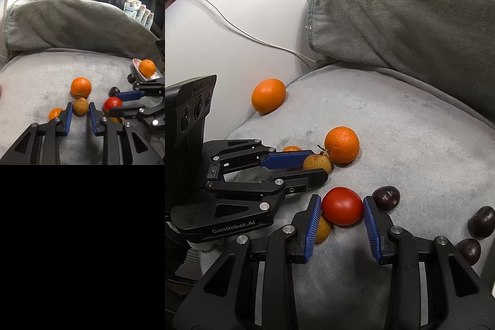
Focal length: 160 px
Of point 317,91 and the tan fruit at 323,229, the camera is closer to the tan fruit at 323,229.
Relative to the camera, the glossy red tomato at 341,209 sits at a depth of 111 mm.
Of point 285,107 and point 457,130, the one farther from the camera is point 285,107.
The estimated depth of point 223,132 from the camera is 294 mm.
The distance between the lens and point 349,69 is 276 mm.
